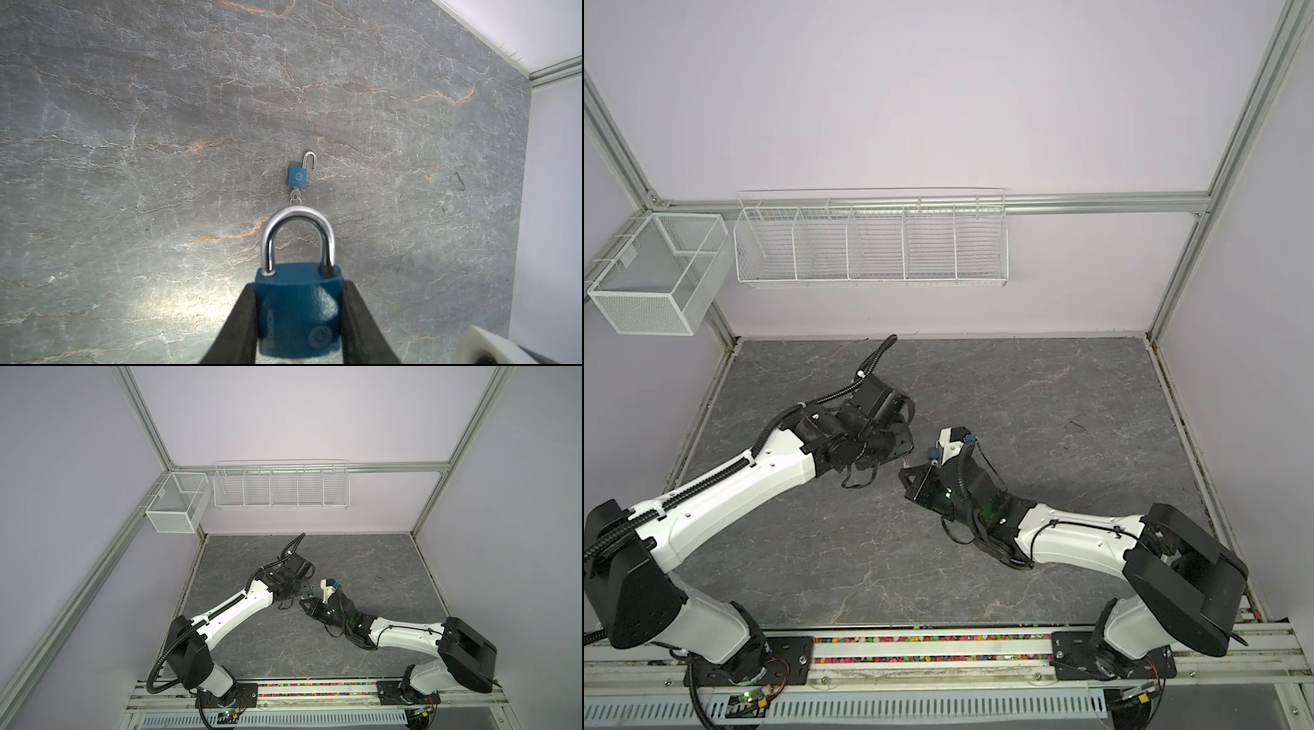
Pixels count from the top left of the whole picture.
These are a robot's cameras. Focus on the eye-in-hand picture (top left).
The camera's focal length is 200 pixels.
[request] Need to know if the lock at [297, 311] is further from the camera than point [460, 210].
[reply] no
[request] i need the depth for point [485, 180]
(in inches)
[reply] approximately 17 inches
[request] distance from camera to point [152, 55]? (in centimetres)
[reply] approximately 22 centimetres
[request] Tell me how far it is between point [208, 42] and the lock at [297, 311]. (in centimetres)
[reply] approximately 28 centimetres
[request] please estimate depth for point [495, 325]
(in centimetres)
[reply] approximately 43 centimetres
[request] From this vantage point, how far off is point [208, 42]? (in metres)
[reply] approximately 0.24 metres
